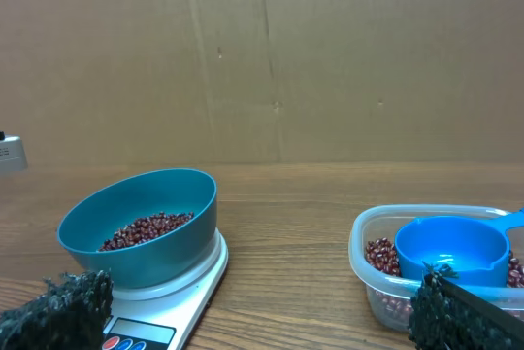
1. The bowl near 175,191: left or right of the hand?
left
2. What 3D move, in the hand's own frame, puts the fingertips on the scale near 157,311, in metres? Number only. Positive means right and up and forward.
[-0.107, -0.179, +0.150]
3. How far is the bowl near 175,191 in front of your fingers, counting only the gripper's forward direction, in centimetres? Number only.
30.1
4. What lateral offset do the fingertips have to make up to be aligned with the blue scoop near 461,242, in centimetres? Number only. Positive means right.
+18.7
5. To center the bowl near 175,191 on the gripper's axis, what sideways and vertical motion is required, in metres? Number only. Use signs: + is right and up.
[-0.124, -0.125]
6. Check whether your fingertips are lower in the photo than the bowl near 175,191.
yes
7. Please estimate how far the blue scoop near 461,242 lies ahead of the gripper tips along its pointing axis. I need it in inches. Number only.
6.9
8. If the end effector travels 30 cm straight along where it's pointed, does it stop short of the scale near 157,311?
no
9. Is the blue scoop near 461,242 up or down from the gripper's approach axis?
down
